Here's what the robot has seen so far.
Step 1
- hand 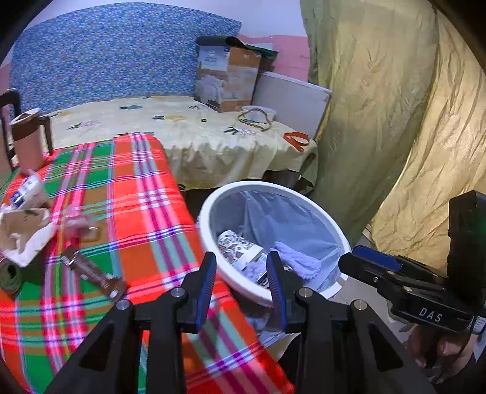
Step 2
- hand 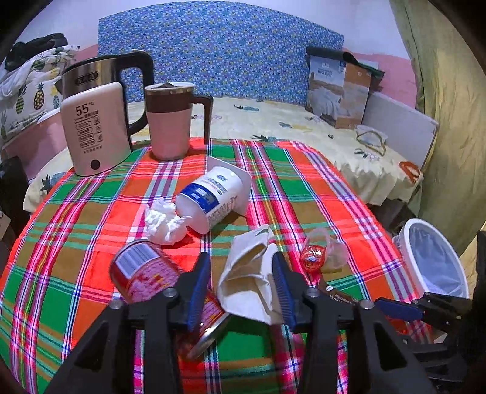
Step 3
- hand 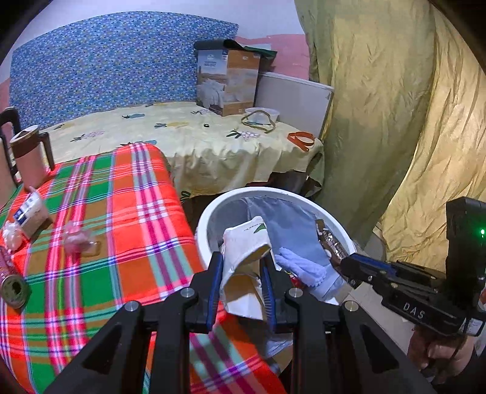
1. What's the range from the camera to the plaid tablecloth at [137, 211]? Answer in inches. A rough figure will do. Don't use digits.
ten inches
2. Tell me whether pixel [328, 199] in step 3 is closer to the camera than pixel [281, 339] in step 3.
nope
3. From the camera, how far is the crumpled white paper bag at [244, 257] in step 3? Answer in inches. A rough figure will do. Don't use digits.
four inches
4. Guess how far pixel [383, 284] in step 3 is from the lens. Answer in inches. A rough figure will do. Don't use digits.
four inches
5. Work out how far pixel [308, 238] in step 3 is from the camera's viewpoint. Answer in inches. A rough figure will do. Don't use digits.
fourteen inches
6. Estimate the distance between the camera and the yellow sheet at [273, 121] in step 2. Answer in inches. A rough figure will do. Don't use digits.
thirty-five inches
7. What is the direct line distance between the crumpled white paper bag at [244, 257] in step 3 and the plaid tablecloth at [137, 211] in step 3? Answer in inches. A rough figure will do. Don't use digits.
nine inches
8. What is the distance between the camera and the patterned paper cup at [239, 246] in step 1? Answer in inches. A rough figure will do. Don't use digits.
thirteen inches
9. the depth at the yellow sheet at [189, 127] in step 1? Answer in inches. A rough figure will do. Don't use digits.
twenty-nine inches
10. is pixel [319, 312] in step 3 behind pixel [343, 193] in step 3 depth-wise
nope
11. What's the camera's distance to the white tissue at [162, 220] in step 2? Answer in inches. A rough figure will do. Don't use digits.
six inches
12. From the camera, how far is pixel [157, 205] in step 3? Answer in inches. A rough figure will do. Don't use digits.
eleven inches
